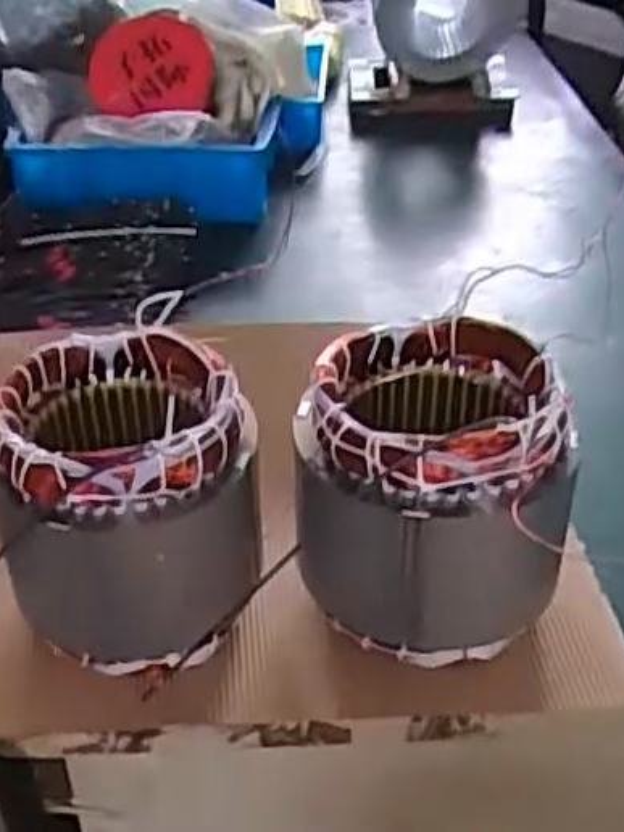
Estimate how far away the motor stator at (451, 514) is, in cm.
62.5
